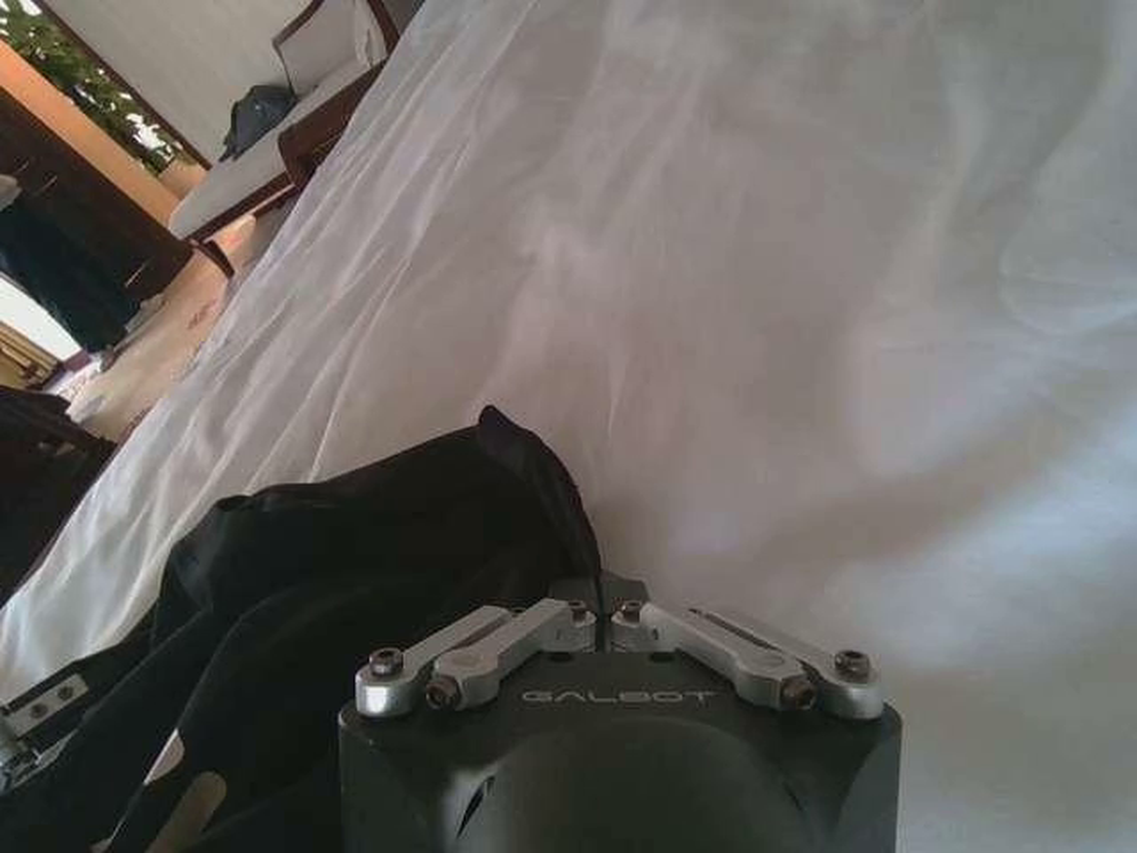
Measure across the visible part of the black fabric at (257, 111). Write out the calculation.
Real size ≈ 40.6 cm
Edge pixels: (225, 145), (282, 87)
Apparent size = √((282 - 225)² + (145 - 87)²) = 81 px
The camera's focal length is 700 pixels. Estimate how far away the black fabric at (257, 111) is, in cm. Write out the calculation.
Distance = focal length · real size / apparent size = 700 · 40.6 / 81 = 350.9 cm
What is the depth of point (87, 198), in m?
4.08
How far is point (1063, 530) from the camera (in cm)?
16.3
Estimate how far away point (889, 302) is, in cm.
22.4
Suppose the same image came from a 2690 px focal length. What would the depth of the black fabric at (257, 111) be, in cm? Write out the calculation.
Distance = focal length · real size / apparent size = 2690 · 40.6 / 81 = 1348.3 cm
